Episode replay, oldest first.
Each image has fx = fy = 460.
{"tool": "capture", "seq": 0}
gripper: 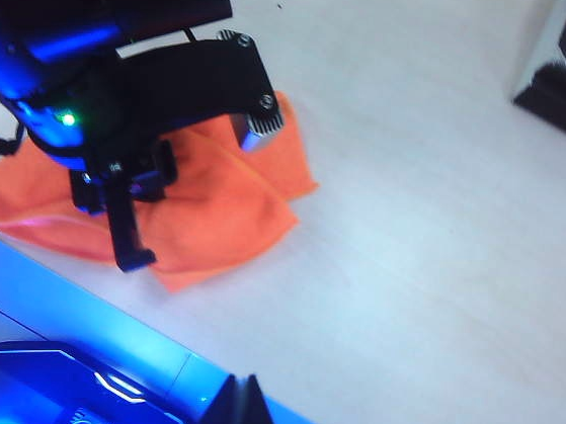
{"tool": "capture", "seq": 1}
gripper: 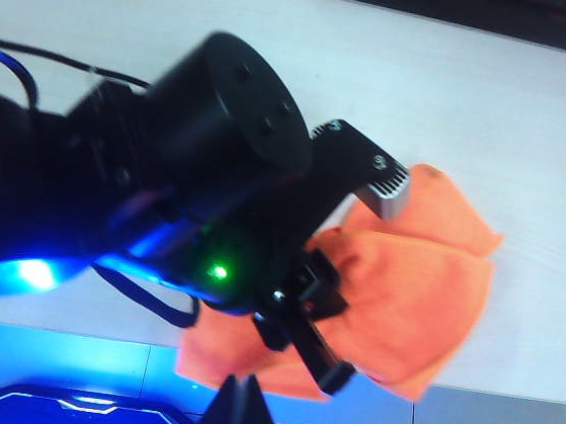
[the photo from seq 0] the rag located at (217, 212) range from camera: 13in
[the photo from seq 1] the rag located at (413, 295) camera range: 12in
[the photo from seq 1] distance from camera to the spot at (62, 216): 6in
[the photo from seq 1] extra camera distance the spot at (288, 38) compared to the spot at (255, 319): 5in
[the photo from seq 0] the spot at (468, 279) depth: 14in
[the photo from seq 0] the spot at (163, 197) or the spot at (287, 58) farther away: the spot at (287, 58)
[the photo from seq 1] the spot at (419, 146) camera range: 15in
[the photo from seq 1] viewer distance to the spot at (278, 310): 10in
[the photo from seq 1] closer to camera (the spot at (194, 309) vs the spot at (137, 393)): the spot at (194, 309)
